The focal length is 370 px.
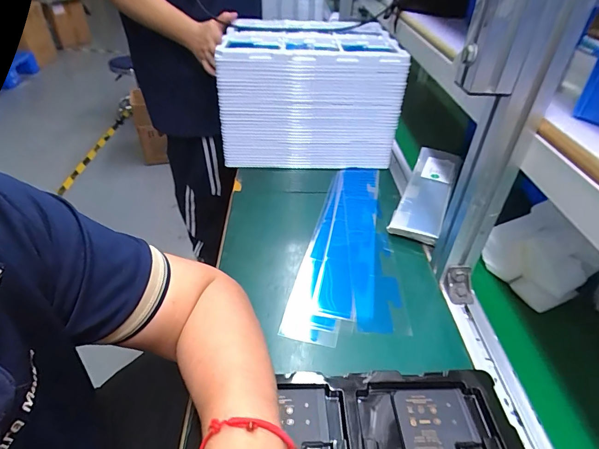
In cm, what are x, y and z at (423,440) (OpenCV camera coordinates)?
(10.6, 18.6, 31.5)

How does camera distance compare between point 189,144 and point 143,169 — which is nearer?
point 189,144

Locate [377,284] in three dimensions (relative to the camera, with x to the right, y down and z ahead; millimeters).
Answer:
(105, 81, 494)

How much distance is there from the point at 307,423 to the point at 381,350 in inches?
4.97

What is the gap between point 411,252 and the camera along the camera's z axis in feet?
1.85

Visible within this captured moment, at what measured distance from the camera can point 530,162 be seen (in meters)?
0.37

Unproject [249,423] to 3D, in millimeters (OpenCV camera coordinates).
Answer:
(-32, 127, 234)

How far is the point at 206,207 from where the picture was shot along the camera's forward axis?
4.080ft

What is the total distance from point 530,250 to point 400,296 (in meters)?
0.18

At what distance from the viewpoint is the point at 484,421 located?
329 mm

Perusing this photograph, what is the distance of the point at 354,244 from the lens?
560mm

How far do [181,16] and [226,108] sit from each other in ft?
1.12

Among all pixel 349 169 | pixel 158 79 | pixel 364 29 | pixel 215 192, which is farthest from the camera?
pixel 215 192

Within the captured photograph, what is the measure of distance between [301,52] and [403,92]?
0.19 meters

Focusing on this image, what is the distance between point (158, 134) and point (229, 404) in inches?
79.31

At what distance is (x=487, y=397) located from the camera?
0.35 metres

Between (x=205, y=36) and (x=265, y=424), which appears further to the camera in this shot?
(x=205, y=36)

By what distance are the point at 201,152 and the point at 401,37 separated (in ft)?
2.06

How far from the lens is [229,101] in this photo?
651 mm

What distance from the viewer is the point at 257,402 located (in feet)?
0.84

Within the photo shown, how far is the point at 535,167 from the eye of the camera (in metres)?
0.37

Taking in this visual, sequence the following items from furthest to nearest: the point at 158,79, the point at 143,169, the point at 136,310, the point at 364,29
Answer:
the point at 143,169 > the point at 158,79 > the point at 364,29 > the point at 136,310
